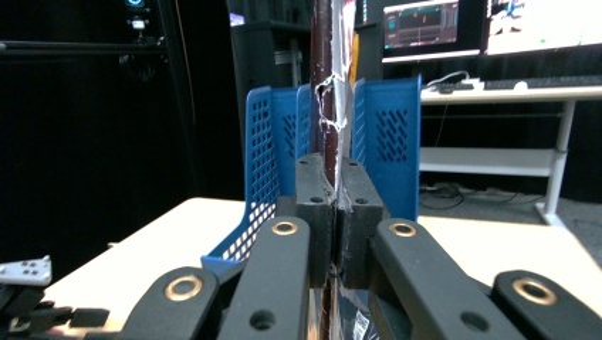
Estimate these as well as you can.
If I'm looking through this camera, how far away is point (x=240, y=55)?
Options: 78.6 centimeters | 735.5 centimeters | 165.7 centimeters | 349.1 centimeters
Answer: 165.7 centimeters
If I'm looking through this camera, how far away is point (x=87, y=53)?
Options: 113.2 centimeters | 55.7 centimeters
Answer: 113.2 centimeters
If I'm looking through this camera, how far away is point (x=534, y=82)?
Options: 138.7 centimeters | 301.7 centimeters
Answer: 138.7 centimeters
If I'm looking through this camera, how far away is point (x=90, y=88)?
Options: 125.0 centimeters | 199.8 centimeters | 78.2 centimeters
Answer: 125.0 centimeters
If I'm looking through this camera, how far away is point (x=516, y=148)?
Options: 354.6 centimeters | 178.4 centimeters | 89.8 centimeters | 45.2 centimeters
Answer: 178.4 centimeters
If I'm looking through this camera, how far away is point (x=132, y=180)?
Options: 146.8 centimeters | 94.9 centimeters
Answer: 146.8 centimeters
